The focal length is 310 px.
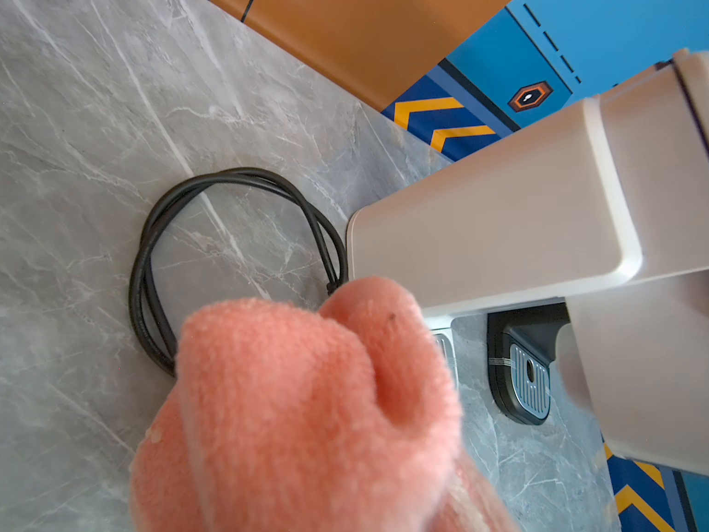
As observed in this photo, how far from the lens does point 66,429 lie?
14.0 cm

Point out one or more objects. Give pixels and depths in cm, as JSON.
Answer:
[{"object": "pink cloth", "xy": [309, 420], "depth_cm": 5.6}]

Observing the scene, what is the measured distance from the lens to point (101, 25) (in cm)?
19.0

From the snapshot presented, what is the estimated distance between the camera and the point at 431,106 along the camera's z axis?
42.7cm

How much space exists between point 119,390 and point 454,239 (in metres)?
0.226

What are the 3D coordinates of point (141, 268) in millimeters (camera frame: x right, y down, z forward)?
(-128, 1, 170)

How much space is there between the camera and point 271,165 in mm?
264

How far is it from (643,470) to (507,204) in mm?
735

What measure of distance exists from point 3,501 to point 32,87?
20.6 centimetres

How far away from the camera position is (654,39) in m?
0.374

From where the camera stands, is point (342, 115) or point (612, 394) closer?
point (612, 394)

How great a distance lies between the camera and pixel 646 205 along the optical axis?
16.4 cm

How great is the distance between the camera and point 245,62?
0.879ft

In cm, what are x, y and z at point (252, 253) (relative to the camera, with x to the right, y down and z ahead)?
(-8.1, -0.9, 23.4)

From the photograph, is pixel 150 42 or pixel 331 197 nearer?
pixel 150 42

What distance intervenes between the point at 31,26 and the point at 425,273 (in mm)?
297

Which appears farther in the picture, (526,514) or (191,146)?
(526,514)

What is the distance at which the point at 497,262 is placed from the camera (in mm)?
203
